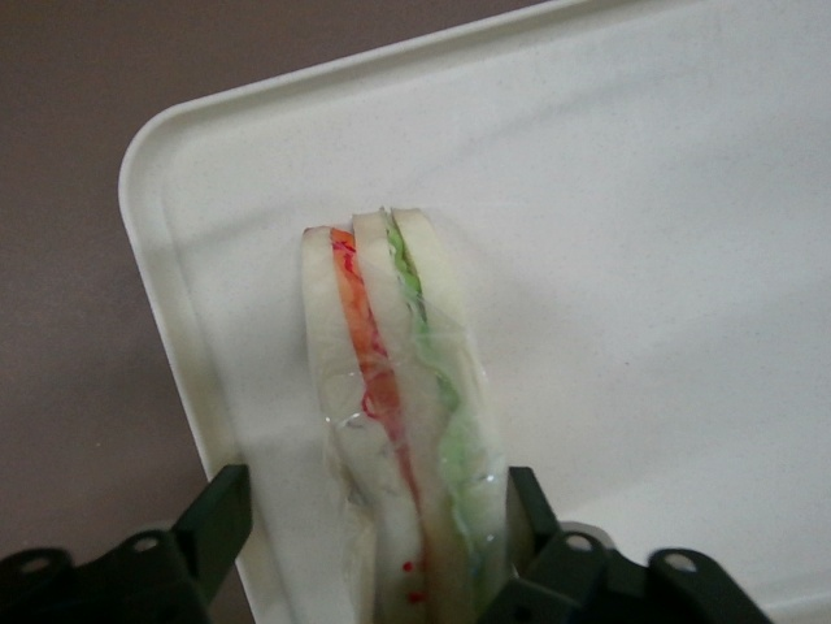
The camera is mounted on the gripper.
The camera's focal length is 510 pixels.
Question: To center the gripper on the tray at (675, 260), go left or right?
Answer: right

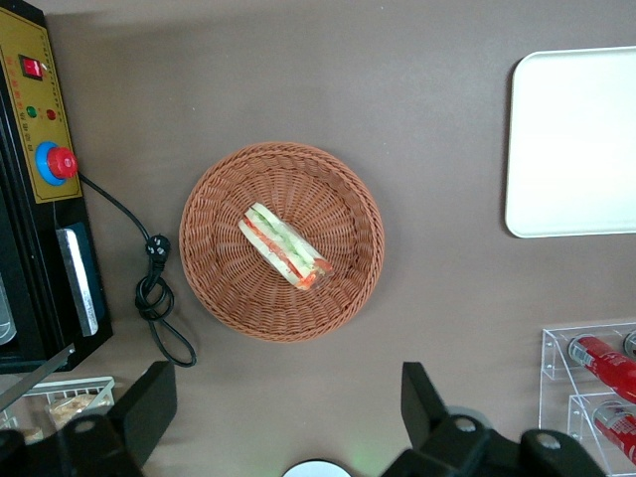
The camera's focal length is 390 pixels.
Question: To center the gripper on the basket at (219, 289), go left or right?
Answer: left

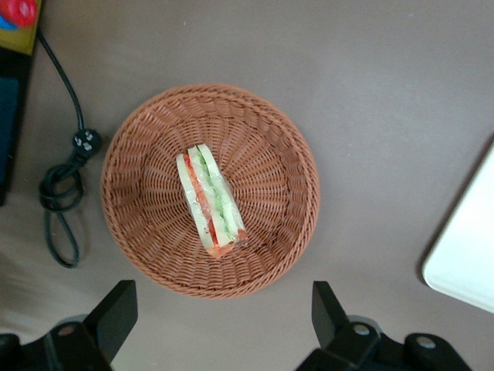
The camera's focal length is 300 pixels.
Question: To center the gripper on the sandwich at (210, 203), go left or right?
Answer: left

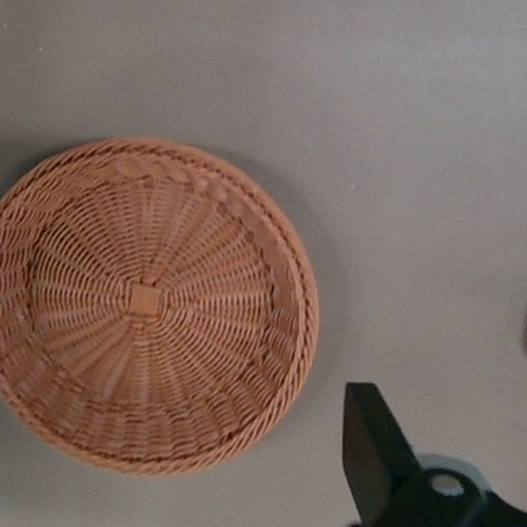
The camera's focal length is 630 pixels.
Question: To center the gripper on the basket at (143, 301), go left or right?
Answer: left

